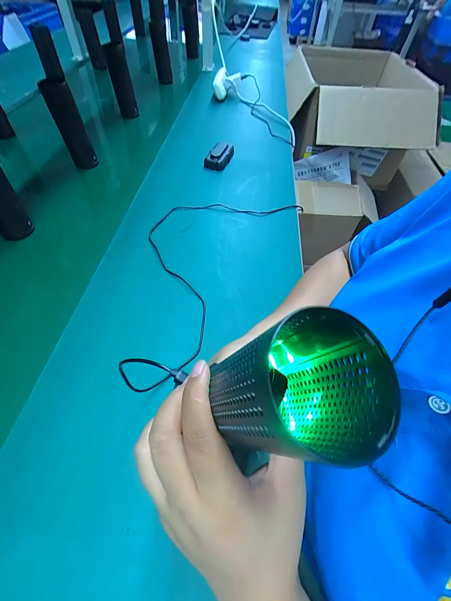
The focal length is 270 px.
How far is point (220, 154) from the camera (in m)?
0.674
